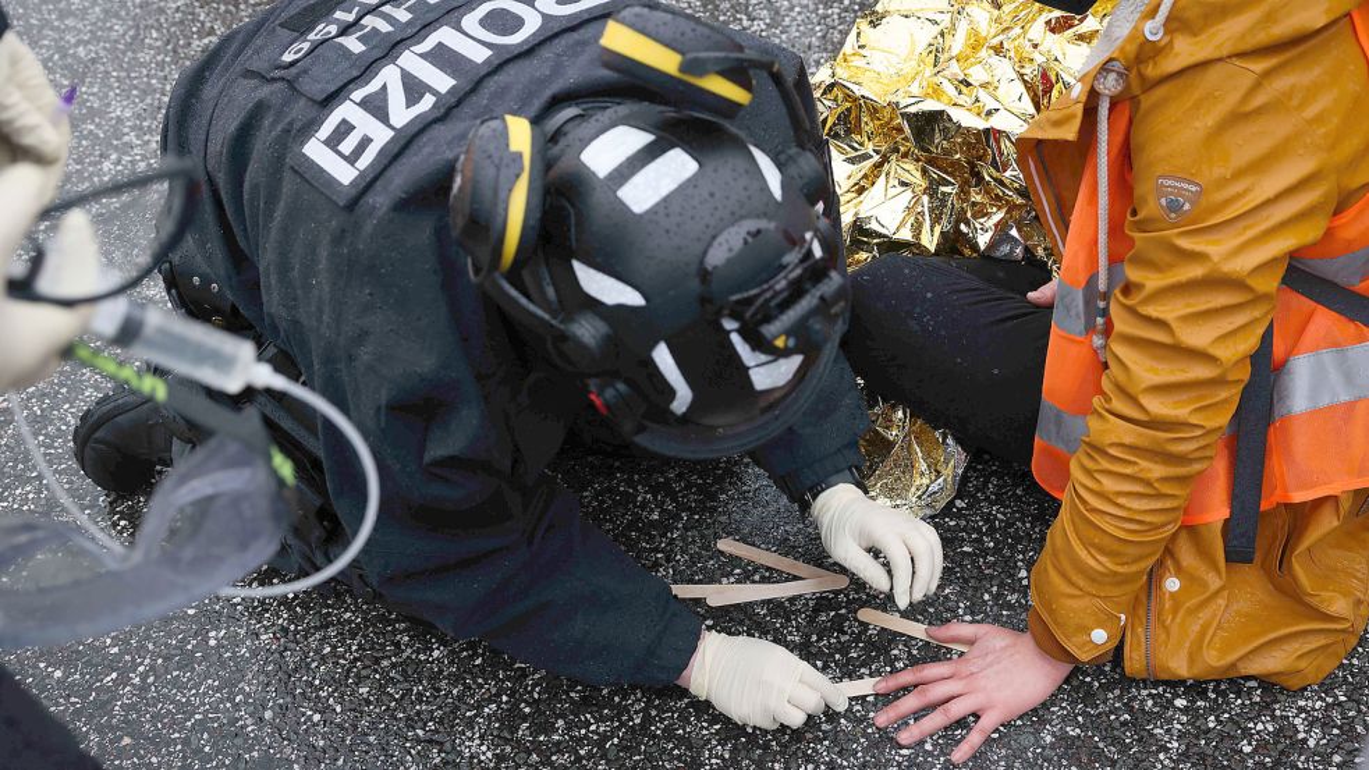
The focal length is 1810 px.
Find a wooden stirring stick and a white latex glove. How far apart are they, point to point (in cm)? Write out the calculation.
Wooden stirring stick: at (775, 591), depth: about 162.2 cm
White latex glove: at (759, 682), depth: about 147.9 cm
Offset in the image plane: about 6.2 cm
Depth offset = 162.2 - 147.9 = 14.3 cm
Distance = sqrt(offset in the image plane^2 + depth offset^2) = sqrt(6.2^2 + 14.3^2) = 15.6 cm
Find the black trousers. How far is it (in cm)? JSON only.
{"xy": [954, 344], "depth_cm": 161.9}
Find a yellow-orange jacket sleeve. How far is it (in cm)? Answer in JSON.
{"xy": [1177, 333], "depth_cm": 130.8}
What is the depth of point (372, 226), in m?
1.295
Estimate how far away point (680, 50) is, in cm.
120.3
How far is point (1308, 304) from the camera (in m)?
1.375
